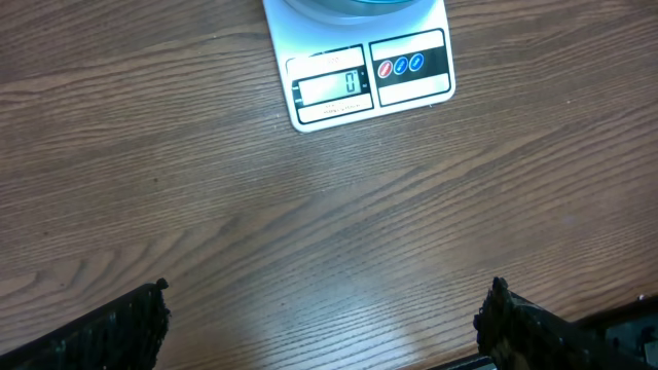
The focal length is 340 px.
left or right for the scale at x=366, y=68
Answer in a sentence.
With respect to the fingers, the scale at x=366, y=68 is located on the right.
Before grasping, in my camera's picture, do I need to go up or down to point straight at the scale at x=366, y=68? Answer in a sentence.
To point right at the scale at x=366, y=68, the image-frame shift for the gripper is up.
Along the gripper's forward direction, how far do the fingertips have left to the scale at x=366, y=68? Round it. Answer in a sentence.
Along the gripper's pointing direction, the scale at x=366, y=68 lies ahead of the fingertips by 0.23 metres.
